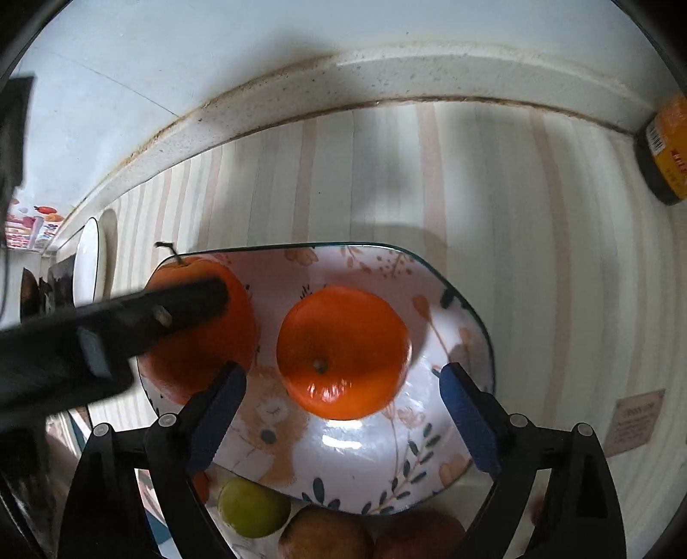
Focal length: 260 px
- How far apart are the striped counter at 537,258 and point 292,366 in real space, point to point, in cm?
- 14.1 cm
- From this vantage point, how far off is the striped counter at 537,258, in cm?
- 12.0 cm
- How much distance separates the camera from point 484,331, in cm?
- 10.5 cm
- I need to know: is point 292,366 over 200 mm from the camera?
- no
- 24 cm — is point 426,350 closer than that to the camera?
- yes
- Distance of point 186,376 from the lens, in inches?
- 4.0 in
